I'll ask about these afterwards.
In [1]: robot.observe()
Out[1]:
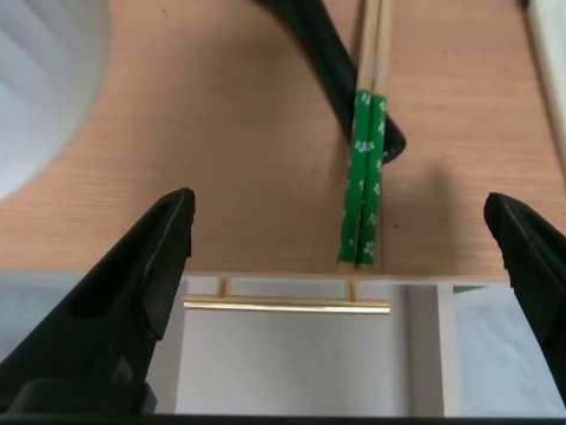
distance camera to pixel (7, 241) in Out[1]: 7.4 inches
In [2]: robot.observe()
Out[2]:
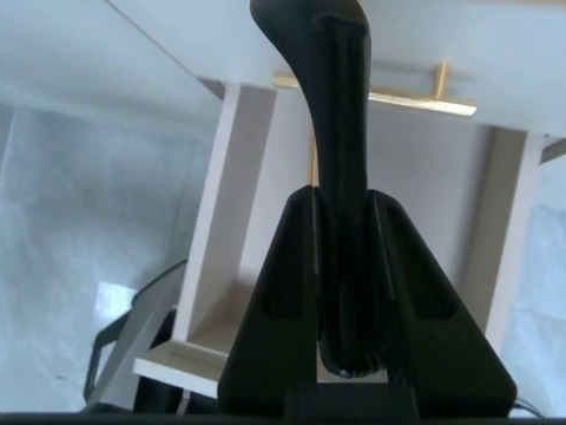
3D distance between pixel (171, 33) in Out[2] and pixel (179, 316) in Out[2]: 12.1 inches
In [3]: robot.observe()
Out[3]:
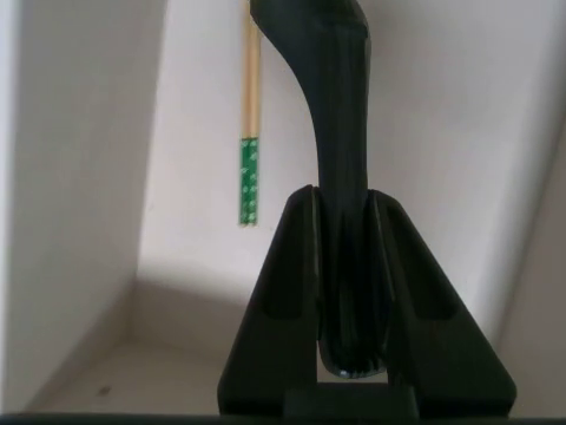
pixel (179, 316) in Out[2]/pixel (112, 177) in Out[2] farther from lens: pixel (112, 177) in Out[2]
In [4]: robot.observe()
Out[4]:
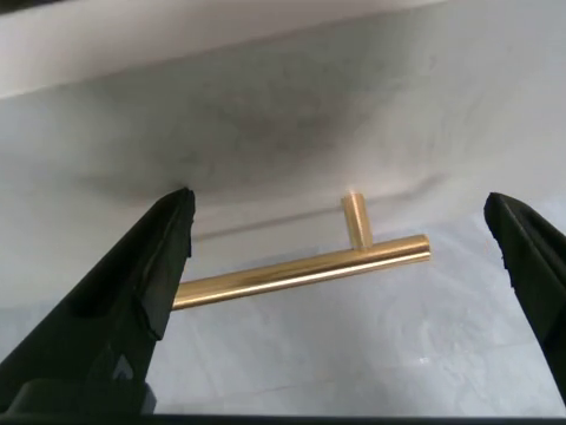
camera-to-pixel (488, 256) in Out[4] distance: 23.1 inches
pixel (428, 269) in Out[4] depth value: 23.5 inches
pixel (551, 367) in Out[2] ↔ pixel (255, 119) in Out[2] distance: 34.5 inches
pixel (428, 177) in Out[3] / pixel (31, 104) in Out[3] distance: 10.9 inches
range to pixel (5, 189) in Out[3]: 8.4 inches
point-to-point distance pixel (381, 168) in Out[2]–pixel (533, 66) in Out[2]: 12.8 inches
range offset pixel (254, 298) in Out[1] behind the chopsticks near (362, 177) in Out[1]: 5.0 inches
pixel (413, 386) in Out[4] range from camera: 21.9 inches
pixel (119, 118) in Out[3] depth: 11.6 inches
